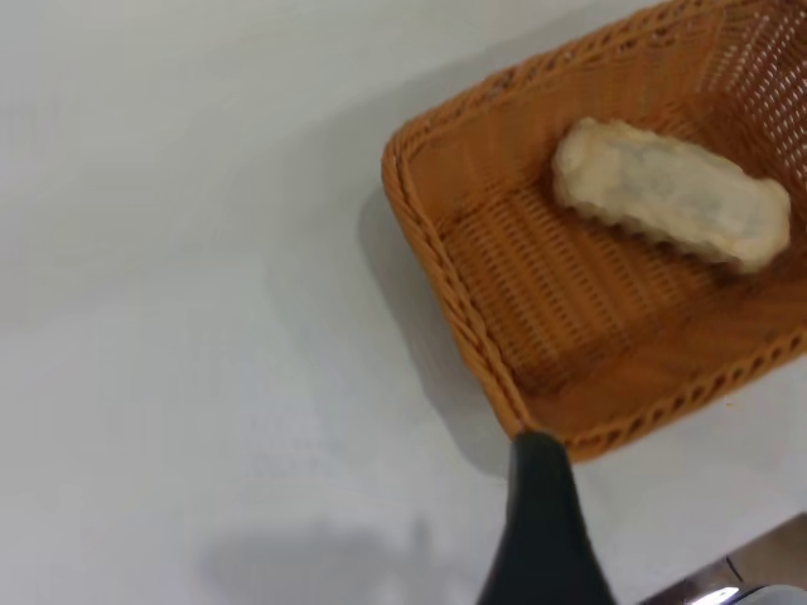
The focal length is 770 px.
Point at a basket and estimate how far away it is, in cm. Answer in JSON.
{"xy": [598, 334], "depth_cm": 47.0}
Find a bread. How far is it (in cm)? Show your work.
Location: (643, 182)
Endpoints: (657, 240), (690, 144)
Apparent size = sqrt((690 - 657)**2 + (240 - 144)**2) = 102 px
Real size ~ 6.3 cm
Depth = focal length * real size / apparent size = 770 * 6.3 / 102 = 47.6 cm
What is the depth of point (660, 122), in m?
0.513
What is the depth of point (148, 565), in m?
0.417
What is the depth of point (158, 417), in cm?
43.9
